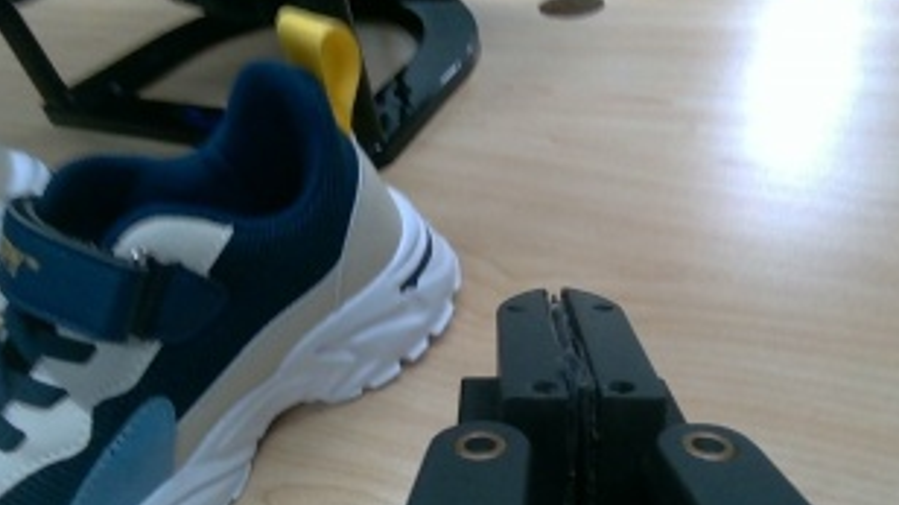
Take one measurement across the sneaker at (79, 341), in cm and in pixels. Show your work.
Actual size: about 9.7 cm
Endpoints: (0, 253), (227, 504)
Apparent size = sqrt((227 - 0)^2 + (504 - 253)^2) = 338 px
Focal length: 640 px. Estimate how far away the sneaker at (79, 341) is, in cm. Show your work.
Depth = focal length * actual size / apparent size = 640 * 9.7 / 338 = 18.4 cm
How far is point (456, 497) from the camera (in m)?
0.062
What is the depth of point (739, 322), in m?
0.242
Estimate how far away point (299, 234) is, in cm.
18.8
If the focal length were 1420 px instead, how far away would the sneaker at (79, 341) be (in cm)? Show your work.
Depth = focal length * actual size / apparent size = 1420 * 9.7 / 338 = 40.8 cm
